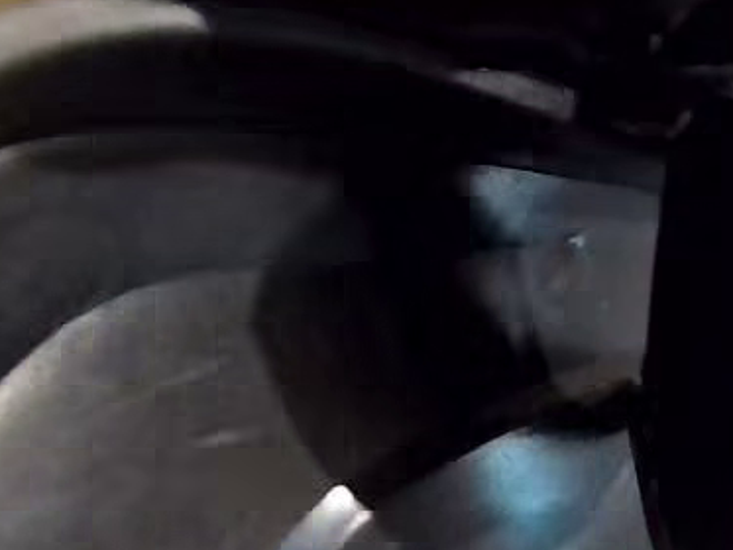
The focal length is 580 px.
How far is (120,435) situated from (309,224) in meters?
0.035

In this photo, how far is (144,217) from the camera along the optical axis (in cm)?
7.8

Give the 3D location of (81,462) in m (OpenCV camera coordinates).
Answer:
(-0.033, 0.023, 0.081)

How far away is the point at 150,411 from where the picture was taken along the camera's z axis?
84mm

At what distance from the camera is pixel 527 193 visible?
3.72 inches

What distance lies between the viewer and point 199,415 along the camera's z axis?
0.286 feet

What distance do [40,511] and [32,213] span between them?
36 mm

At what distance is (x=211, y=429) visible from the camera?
8.9 cm

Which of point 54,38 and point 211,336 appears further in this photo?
point 211,336

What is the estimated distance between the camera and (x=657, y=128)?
7.3cm

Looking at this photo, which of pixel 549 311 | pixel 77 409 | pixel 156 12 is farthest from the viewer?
pixel 549 311

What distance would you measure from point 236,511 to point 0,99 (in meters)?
0.062

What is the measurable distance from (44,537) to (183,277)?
35 mm

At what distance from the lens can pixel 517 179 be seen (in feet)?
0.305

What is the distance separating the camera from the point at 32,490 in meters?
0.079

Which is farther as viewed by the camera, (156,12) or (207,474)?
(207,474)

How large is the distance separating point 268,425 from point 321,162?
0.039 meters

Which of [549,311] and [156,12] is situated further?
[549,311]

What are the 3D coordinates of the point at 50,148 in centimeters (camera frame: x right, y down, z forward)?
(-3.0, -1.2, 6.6)

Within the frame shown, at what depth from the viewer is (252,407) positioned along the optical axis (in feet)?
0.298

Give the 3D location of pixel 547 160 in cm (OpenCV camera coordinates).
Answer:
(2.8, -1.7, 9.0)

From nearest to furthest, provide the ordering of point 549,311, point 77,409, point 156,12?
point 156,12
point 77,409
point 549,311
